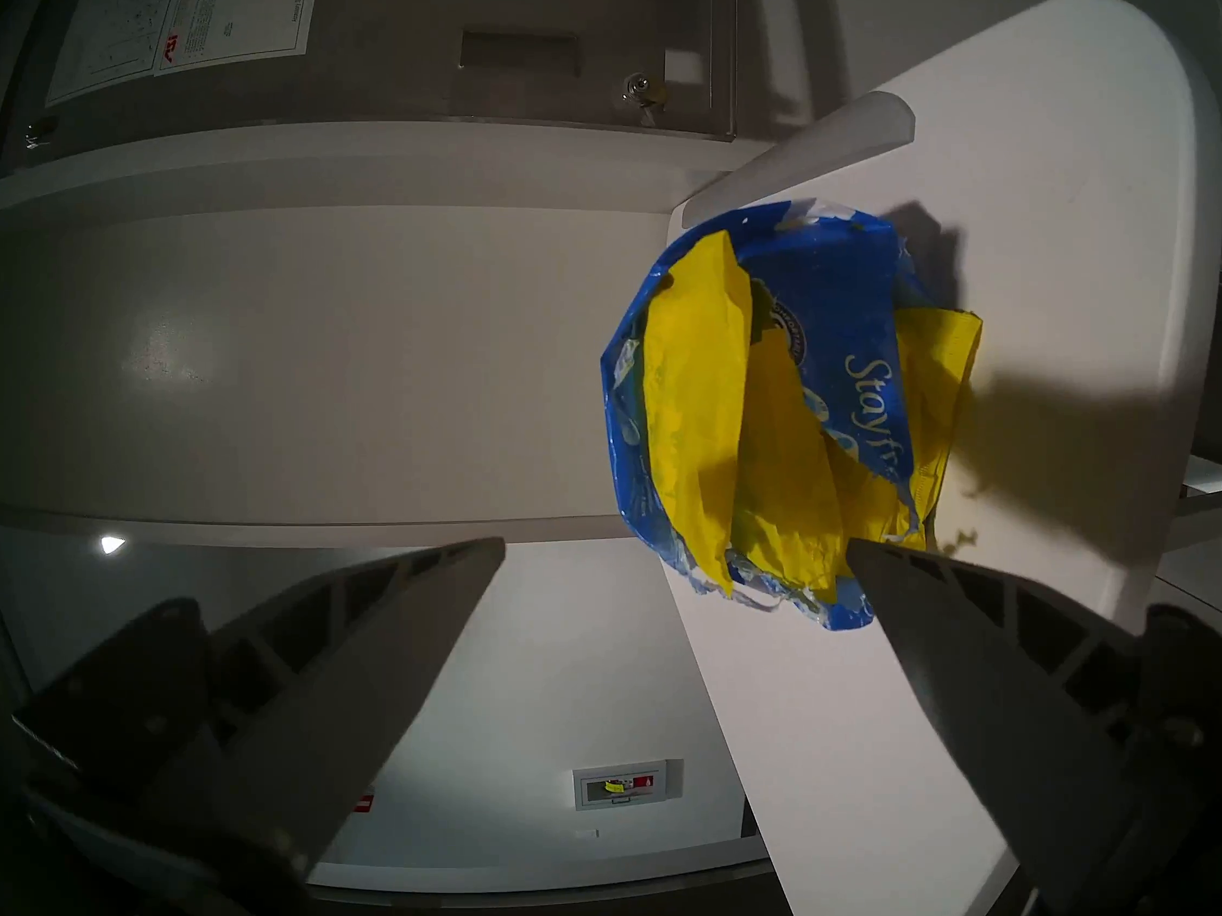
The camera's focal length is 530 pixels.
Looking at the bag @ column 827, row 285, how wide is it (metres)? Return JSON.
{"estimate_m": 0.127}

